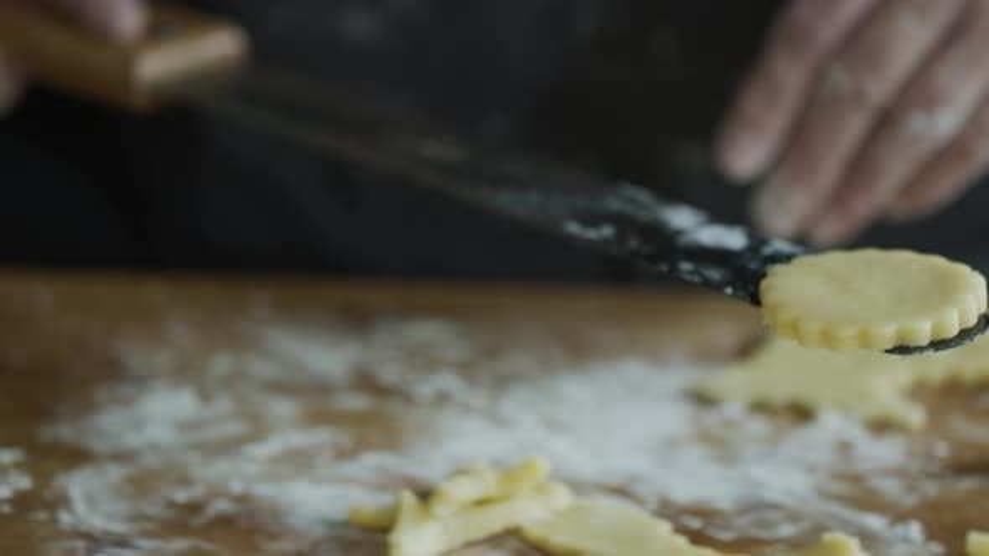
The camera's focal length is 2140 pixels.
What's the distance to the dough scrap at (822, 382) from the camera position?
I'd estimate 69.4 cm.
